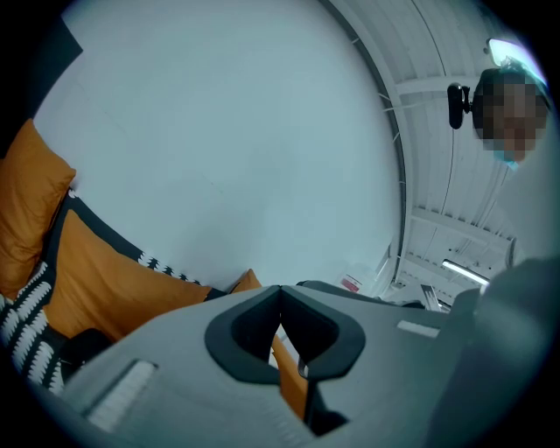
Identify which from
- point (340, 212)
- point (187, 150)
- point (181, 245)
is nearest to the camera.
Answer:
point (187, 150)

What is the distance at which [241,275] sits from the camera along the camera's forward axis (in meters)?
0.620

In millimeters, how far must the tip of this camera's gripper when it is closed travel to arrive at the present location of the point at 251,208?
485

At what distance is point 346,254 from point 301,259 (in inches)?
21.88

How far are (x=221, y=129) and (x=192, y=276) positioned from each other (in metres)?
0.622

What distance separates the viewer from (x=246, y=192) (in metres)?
0.532

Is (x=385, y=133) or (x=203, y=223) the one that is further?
(x=385, y=133)

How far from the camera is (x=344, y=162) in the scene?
79.2 centimetres

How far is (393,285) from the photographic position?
3.957m

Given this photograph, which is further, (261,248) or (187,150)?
(261,248)

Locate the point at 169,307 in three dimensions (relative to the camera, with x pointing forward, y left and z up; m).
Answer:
(0.291, 0.340, -0.261)

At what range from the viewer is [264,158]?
1.736 ft

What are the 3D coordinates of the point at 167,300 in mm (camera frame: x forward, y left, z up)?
(293, 342, -238)

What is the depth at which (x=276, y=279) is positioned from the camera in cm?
75.1

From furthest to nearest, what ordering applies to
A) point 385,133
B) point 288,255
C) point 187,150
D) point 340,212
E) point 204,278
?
point 385,133 > point 340,212 > point 288,255 > point 204,278 > point 187,150

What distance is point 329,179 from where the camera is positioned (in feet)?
2.480

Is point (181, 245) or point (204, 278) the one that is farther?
point (204, 278)

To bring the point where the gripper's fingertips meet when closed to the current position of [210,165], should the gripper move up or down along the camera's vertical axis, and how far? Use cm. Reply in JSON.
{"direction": "up", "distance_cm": 26.4}

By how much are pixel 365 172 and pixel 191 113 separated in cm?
120.6

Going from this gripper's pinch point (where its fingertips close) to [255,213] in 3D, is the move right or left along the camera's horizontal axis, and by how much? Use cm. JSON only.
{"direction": "left", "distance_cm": 11.9}

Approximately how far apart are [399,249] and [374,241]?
2.564 metres

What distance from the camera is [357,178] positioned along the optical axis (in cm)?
91.4

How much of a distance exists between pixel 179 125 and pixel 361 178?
1188 mm

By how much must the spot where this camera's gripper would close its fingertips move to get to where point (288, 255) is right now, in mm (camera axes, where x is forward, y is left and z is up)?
(631, -39, -133)

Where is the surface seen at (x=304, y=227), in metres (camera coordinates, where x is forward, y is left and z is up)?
(0.749, -0.138, -0.030)

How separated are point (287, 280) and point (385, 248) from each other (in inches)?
83.37

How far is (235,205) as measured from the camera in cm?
52.4
